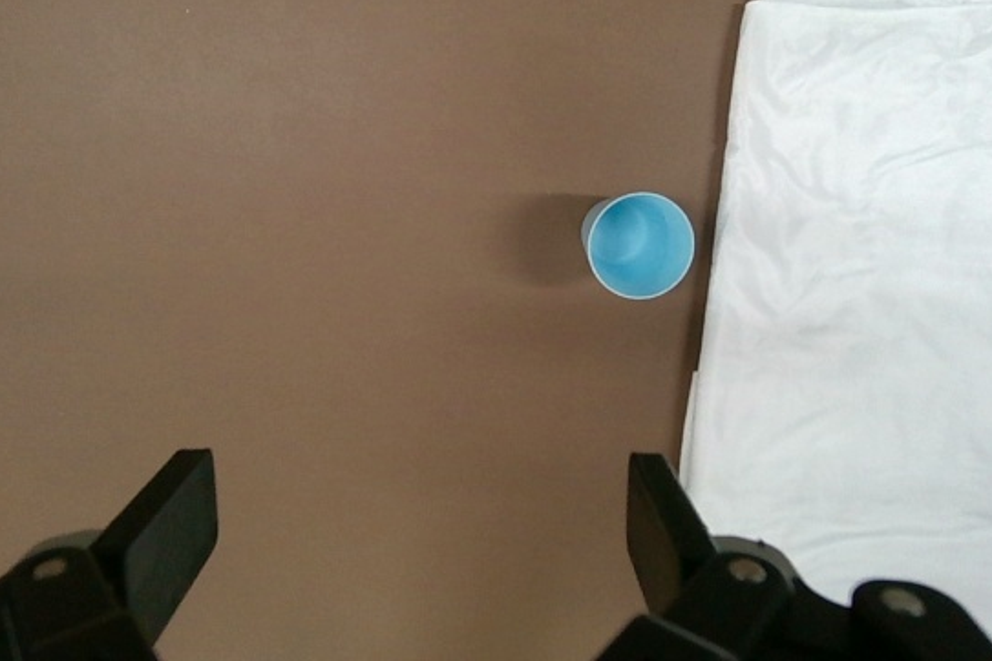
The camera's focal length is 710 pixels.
Suppose you drive the end effector forward by 300 millimetres. Would you still come up short of the blue cup? (yes/no)
Answer:
Yes
How much do the fingers need to go left or right to get in line with the blue cup? No need to be exact. Say it as you would aloud.
Answer:
One hundred fifty millimetres right
